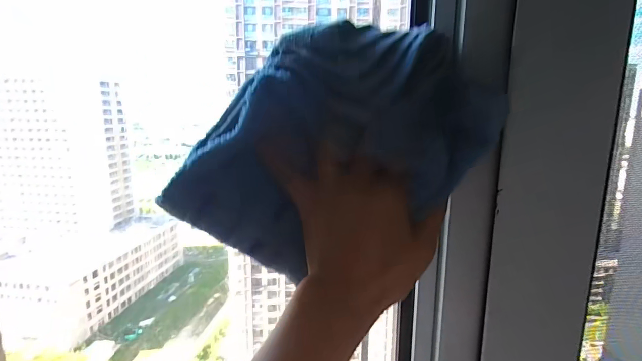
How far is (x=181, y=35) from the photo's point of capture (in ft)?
2.310

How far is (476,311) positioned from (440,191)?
11.5 centimetres

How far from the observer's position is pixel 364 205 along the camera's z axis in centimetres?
24.3

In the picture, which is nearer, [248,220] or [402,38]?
[402,38]

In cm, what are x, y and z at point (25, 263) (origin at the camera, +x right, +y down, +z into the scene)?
(-43.9, 12.4, 54.2)

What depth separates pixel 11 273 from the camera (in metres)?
0.525

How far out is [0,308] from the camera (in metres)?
0.514

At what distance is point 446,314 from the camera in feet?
0.959

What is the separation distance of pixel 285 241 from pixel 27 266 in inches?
19.59

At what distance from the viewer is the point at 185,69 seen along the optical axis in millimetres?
727

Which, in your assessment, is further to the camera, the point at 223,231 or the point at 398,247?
the point at 223,231

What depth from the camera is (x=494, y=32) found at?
24.3cm

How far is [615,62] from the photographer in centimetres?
24.5

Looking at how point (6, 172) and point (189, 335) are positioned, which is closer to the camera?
point (6, 172)

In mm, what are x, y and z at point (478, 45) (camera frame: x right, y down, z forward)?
(105, -90, 245)

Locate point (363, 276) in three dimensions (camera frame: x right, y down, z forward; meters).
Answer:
(0.027, 0.061, 0.232)

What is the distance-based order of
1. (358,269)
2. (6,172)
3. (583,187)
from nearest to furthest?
(358,269) → (583,187) → (6,172)

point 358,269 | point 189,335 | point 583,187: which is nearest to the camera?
point 358,269

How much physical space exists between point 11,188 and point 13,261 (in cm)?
10.5

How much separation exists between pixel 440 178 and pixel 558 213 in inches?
5.06

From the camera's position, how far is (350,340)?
223mm

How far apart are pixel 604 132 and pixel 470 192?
10.0cm

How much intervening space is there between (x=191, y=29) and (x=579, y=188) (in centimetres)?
68.2
